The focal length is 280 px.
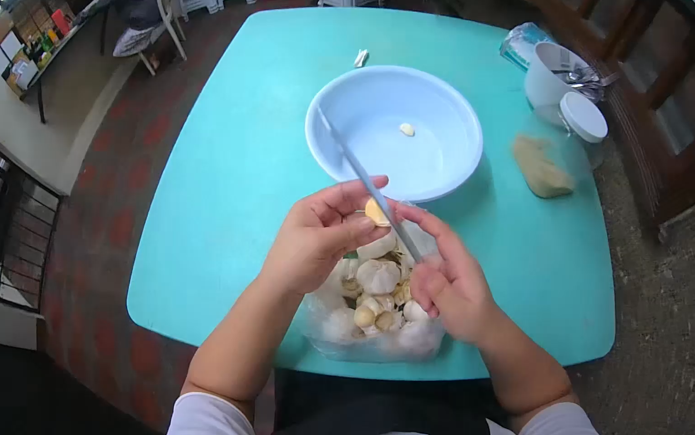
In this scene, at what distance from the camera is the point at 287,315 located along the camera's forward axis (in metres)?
0.273

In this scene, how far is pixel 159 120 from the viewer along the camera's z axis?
1.424 meters

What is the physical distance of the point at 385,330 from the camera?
295mm

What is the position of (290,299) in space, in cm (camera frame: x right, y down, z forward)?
(-5.6, 7.9, 25.9)

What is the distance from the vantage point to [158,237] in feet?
1.281

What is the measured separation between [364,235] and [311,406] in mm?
316

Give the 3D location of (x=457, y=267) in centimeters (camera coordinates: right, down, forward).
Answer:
(9.3, 4.3, 22.4)

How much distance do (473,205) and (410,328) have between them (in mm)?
220

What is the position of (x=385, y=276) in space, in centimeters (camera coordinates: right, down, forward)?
(4.4, 6.7, 31.5)

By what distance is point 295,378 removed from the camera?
402 millimetres

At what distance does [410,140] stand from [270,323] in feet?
1.213

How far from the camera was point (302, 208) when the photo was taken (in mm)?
255

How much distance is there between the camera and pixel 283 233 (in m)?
0.248

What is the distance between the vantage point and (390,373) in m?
0.326

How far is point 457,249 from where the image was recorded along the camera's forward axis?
22.5 cm
